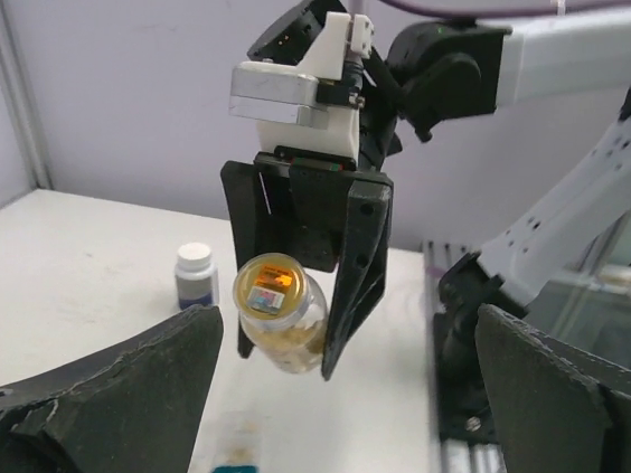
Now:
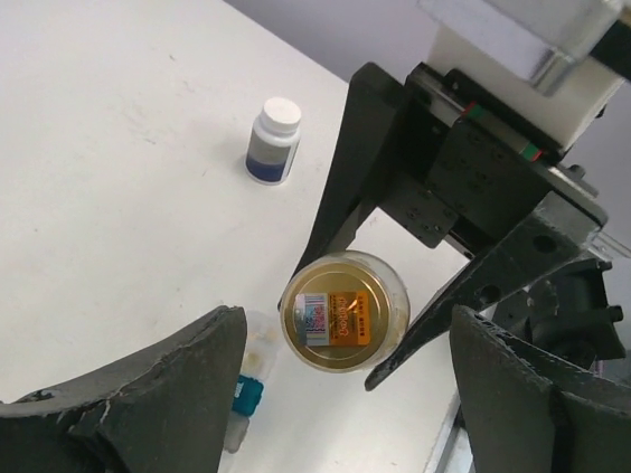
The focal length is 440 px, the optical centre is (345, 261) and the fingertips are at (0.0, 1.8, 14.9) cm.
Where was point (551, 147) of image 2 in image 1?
[346, 161]
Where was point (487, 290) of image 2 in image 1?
[358, 259]
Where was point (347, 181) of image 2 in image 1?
[247, 243]
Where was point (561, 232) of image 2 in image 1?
[368, 196]
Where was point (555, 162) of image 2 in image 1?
[354, 168]
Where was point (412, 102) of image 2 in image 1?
[261, 172]
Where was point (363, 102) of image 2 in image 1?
[231, 184]
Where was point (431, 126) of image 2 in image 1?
[287, 189]
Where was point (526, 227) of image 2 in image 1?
[351, 205]
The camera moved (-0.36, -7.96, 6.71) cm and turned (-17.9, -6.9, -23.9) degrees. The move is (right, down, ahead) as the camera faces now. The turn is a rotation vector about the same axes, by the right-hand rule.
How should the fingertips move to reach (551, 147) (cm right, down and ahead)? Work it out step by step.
Match in image 1: (346, 161)
Lens distortion: small
With the camera's turn undone = (346, 161) rotated by (17.9, 6.9, 23.9) degrees = (480, 24)
Parallax in y = 24 - 147 = -123 px
Pixels from centre = 24 - 261 = -237 px
Depth = (focal length * move down - pixels from centre * move ahead) / parallax = (440 * (-7.96) - (-237) * 6.71) / (-123) = (-3502.4 - (-1590.27)) / (-123) = -1912.13 / (-123) = 15.5 cm
Right of the camera = (x - centre x) * depth / focal length = (551 - 345) * 15.5 / 440 = 7.3 cm
Down from the camera = (y - centre y) * depth / focal length = (147 - 261) * 15.5 / 440 = -4.0 cm
Offset = (right, down, depth) - fingertips = (7.3, -4.0, 15.5) - (0.0, 1.8, 14.9) = (7.3, -5.8, 0.6) cm
Is that point where the fingertips would close? no
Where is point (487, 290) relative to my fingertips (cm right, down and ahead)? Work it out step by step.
Match in image 1: (358, 259)
Lens distortion: small
With the camera's turn undone = (358, 259) rotated by (17.9, 6.9, 23.9) degrees = (442, 137)
Parallax in y = 137 - 290 = -153 px
Pixels from centre = 137 - 261 = -124 px
Depth = (focal length * move down - pixels from centre * move ahead) / parallax = (440 * (-7.96) - (-124) * 6.71) / (-153) = (-3502.4 - (-832.04)) / (-153) = -2670.36 / (-153) = 17.5 cm
Right of the camera = (x - centre x) * depth / focal length = (487 - 345) * 17.5 / 440 = 5.6 cm
Down from the camera = (y - centre y) * depth / focal length = (290 - 261) * 17.5 / 440 = 1.2 cm
Offset = (right, down, depth) - fingertips = (5.6, 1.2, 17.5) - (0.0, 1.8, 14.9) = (5.6, -0.6, 2.6) cm
Is that point where the fingertips would close? no
